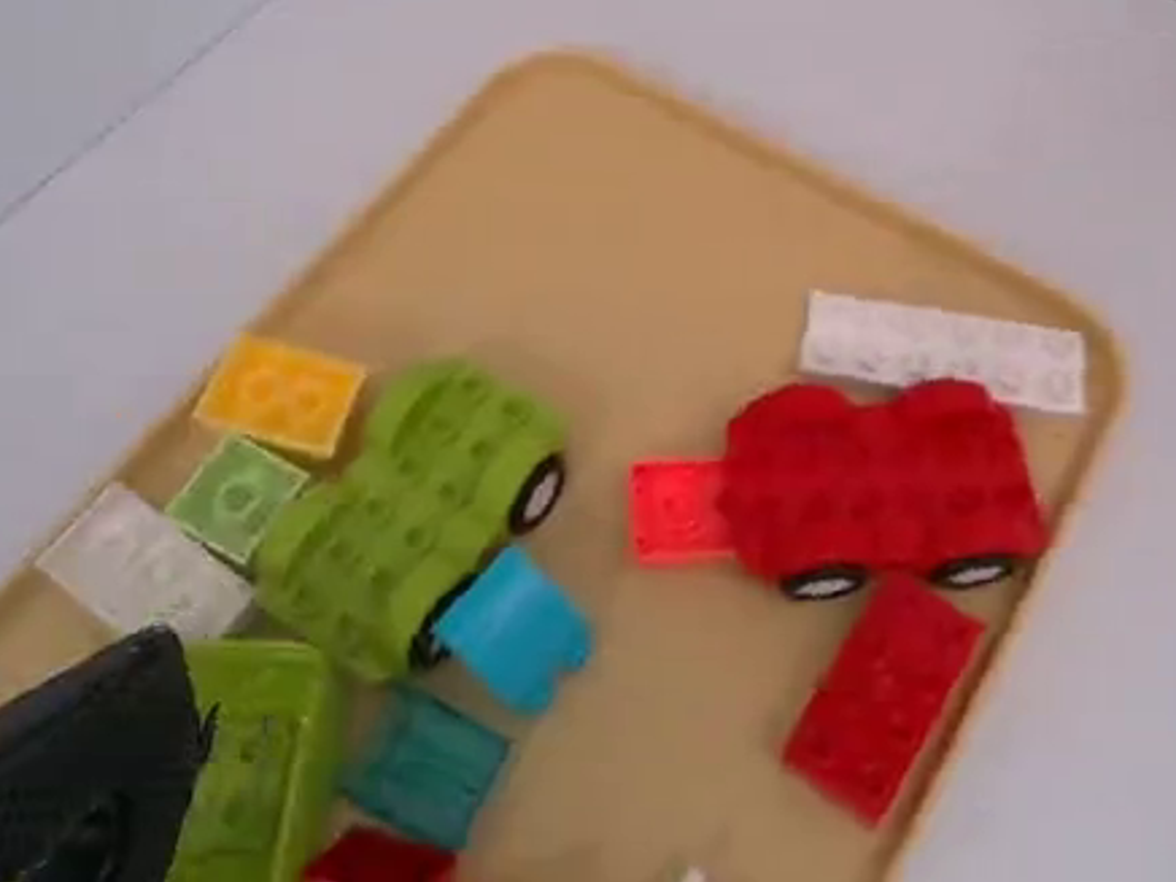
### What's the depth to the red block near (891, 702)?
Looks like 0.294 meters.

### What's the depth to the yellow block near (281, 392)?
Looks like 0.338 meters.

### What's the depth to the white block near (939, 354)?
Looks like 0.360 meters.

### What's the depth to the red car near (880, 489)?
Looks like 0.315 meters.

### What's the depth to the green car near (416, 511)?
Looks like 0.315 meters.

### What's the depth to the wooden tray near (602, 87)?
Looks like 0.428 meters.

